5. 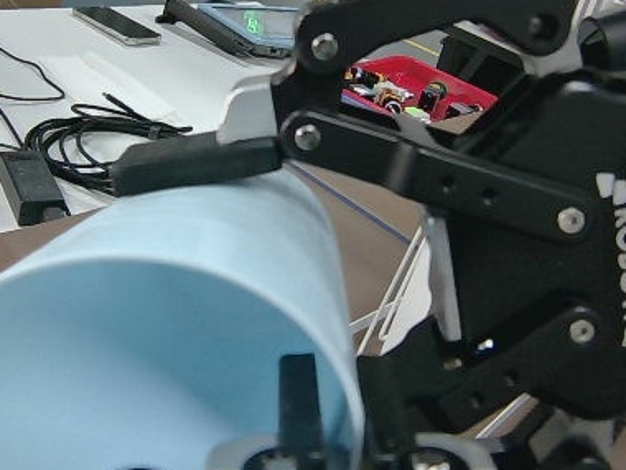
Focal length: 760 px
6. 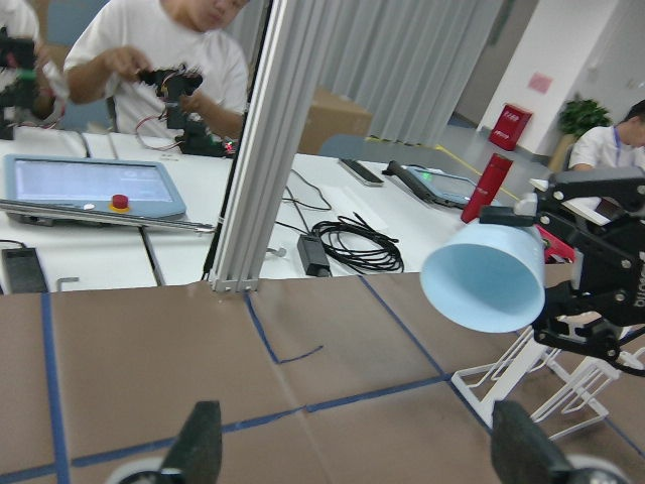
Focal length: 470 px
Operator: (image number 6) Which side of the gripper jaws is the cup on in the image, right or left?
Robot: Right
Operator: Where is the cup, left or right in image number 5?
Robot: Left
